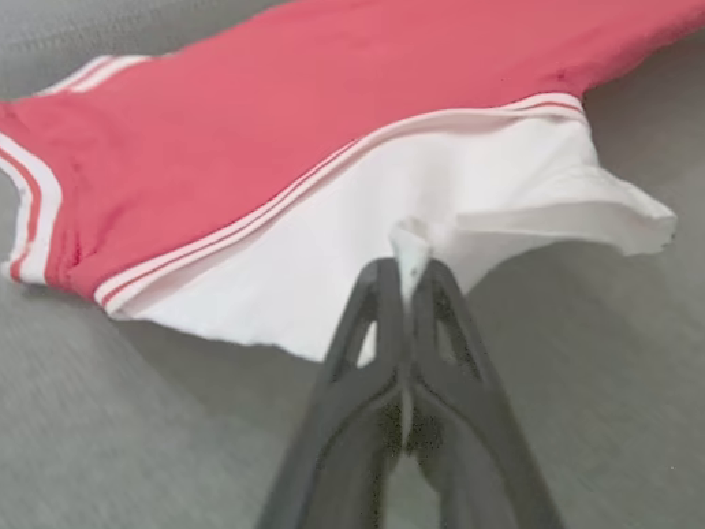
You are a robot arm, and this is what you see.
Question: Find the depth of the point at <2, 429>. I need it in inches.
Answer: About 7.4in.

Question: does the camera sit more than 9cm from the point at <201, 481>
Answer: Yes.

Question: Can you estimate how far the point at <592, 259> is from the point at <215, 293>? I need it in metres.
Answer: About 0.126m.

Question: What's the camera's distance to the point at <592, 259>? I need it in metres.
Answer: About 0.223m.

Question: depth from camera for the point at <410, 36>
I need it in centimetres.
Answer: About 31.8cm.

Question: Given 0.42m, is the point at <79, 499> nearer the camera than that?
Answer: Yes.

